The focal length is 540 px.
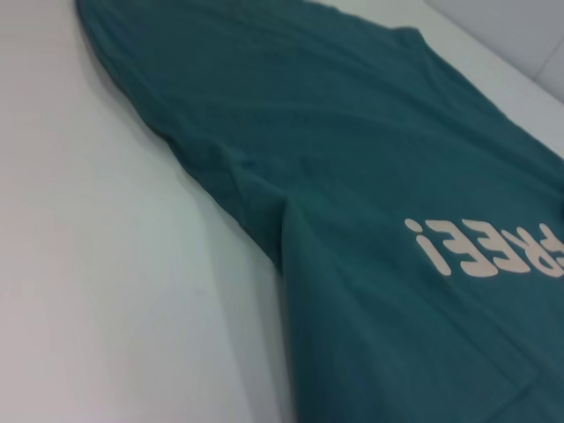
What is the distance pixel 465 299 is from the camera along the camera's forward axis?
0.316 metres

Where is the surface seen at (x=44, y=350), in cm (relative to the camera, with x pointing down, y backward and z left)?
(4.8, -19.1, 8.2)

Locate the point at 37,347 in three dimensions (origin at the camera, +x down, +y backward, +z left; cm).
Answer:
(4.7, -19.1, 8.4)

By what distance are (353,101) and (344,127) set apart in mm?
70

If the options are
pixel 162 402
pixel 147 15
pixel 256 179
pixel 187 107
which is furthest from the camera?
pixel 147 15

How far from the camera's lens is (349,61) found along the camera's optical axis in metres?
0.602

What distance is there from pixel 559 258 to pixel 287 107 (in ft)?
0.793

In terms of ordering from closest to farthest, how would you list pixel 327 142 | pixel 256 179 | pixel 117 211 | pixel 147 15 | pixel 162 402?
pixel 162 402 < pixel 117 211 < pixel 256 179 < pixel 327 142 < pixel 147 15

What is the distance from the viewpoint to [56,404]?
17.7 cm

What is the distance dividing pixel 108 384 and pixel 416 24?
35.59 inches

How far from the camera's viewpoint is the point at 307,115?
43.9cm

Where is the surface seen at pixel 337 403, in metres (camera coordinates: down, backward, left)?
(0.075, -0.214, -0.024)

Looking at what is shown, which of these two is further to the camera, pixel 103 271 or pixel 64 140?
pixel 64 140

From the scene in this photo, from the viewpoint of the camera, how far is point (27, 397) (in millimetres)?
175

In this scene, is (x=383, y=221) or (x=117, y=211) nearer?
(x=117, y=211)

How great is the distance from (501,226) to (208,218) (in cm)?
25.1

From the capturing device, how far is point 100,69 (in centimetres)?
36.5

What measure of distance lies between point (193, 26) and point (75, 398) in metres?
0.387

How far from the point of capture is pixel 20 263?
0.216 meters

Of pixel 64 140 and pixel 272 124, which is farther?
pixel 272 124

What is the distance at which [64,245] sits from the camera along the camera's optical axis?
23.2 centimetres

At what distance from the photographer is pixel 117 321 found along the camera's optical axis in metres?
0.213

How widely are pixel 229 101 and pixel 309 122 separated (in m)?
0.069
